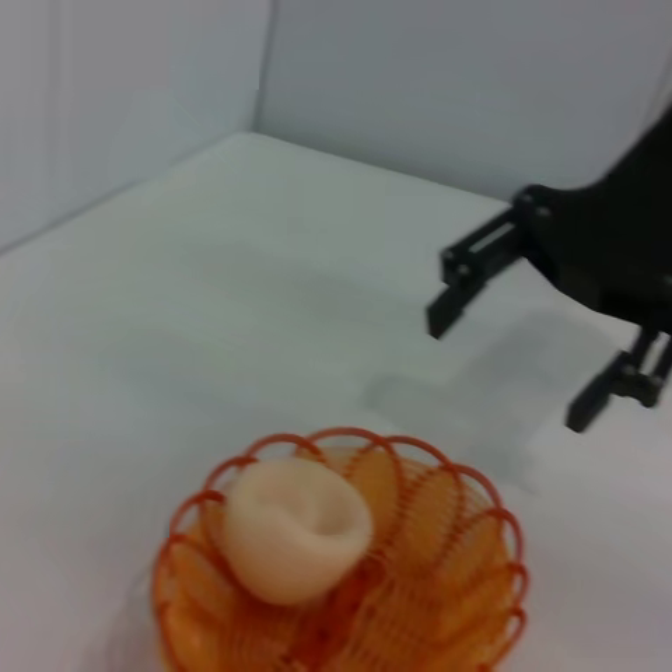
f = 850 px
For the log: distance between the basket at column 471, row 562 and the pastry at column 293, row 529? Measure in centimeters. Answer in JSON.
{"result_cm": 8.8}
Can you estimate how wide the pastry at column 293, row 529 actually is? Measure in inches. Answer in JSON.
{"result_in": 2.2}
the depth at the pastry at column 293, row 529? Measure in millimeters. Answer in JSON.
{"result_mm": 330}
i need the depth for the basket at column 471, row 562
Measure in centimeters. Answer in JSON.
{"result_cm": 36.5}
